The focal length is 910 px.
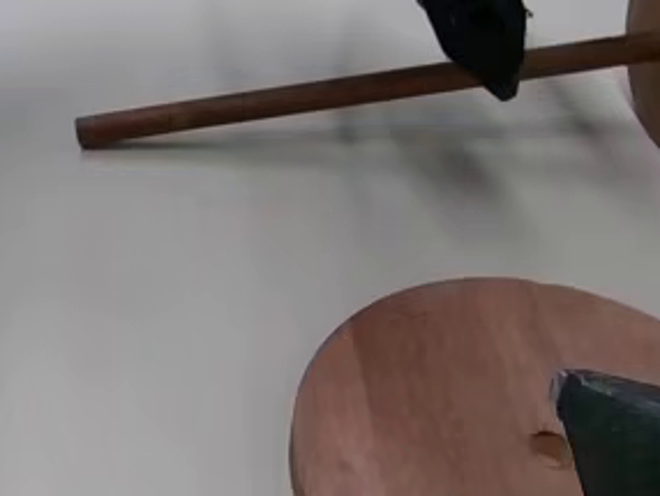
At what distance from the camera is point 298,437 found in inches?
9.90

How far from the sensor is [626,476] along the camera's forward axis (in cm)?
9.4

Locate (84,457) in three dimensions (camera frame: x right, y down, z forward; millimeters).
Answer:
(-69, 59, 248)

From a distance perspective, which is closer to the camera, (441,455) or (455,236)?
(441,455)

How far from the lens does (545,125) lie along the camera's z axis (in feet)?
1.334

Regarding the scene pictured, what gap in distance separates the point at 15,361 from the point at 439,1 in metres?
0.184

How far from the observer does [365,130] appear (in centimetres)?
39.0

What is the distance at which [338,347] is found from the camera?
11.01 inches

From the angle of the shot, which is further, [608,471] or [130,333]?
[130,333]

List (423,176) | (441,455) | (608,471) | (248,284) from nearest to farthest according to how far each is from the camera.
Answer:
(608,471), (441,455), (248,284), (423,176)

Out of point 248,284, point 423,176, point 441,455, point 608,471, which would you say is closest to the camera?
point 608,471

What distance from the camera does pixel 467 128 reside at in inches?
15.72

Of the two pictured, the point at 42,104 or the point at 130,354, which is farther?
the point at 42,104

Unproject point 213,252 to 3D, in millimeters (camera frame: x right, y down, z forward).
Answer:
(-41, 2, 321)

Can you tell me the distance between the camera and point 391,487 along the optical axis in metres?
0.243

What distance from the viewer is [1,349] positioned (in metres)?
0.275

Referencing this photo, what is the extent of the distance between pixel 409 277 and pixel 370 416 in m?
0.073

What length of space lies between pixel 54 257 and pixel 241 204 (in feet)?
0.241

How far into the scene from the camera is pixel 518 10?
0.322m

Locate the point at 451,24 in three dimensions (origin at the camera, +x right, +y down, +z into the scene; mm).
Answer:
(39, -75, 326)

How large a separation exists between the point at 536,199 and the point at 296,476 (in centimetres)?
16.7

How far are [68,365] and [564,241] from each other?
7.20 inches

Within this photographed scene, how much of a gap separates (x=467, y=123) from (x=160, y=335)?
0.578 ft
